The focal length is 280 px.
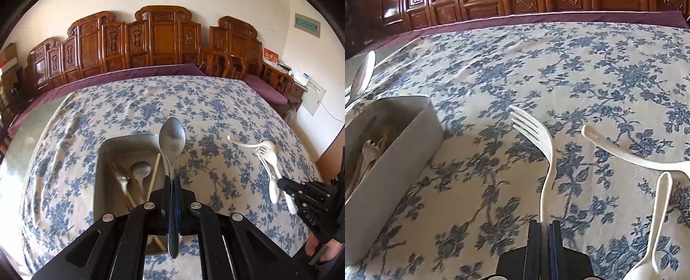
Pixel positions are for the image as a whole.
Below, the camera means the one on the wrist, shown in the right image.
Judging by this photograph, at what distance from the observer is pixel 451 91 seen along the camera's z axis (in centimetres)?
43.2

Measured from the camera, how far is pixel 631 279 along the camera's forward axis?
0.15m

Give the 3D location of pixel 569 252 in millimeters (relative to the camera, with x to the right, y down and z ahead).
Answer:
(19, 41, 93)

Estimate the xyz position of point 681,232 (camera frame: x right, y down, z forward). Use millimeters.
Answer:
(127, 71, 177)

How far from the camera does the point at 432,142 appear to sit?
31.1 centimetres

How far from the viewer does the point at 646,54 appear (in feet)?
1.41

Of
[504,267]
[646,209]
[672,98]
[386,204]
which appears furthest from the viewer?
[672,98]

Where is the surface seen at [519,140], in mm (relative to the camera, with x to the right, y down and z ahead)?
(2, 0, 303)

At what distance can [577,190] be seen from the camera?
0.23 m

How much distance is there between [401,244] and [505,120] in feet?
0.62

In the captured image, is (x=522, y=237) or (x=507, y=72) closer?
(x=522, y=237)

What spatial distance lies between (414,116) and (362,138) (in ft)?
0.27

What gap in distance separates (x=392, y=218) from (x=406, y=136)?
0.276 ft

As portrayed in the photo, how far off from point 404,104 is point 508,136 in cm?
15.3

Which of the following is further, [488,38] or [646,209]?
[488,38]

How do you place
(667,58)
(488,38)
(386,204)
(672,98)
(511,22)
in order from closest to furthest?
1. (386,204)
2. (672,98)
3. (667,58)
4. (488,38)
5. (511,22)

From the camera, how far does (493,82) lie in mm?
428

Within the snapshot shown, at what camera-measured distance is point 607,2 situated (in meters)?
1.09

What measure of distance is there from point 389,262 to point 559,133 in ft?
0.71

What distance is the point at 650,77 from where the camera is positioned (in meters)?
0.36

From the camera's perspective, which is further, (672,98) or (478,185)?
(672,98)

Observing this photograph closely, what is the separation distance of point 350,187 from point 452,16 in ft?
4.53

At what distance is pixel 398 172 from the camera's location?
261mm
